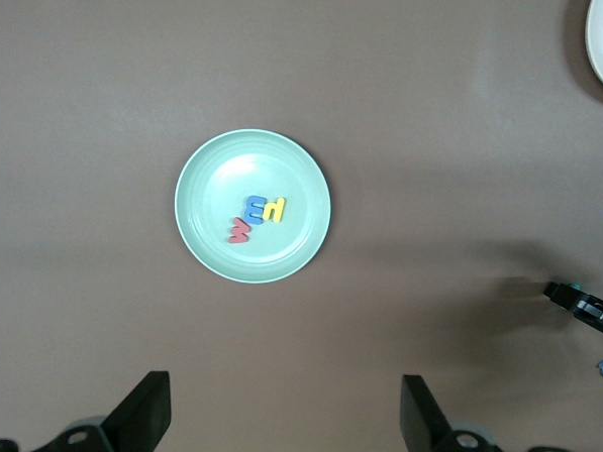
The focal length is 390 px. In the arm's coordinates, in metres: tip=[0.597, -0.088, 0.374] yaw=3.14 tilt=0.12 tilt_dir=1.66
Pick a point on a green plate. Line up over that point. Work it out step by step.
Green plate: pixel (278, 234)
Going straight down, the gripper lands at: (300, 234)
Offset right in the image: about -0.029 m
Offset up in the image: about 0.000 m
Image right, in the arm's axes = (cos(yaw), sin(yaw)) = (cos(3.14), sin(3.14)) = (-1.000, 0.002)
Image up, in the arm's axes = (-sin(yaw), cos(yaw)) = (-0.002, -1.000)
Move = offset right * image right + offset up * image up = -0.029 * (-1.000, 0.002) + 0.000 * (-0.002, -1.000) = (0.029, 0.000) m
New position = tip + move = (0.597, -0.088) + (0.029, 0.000) = (0.626, -0.088) m
Length of the move = sqrt(0.029^2 + 0.000^2) = 0.029 m
Lined up already (within 0.02 m)? 0.029 >= 0.02, so no
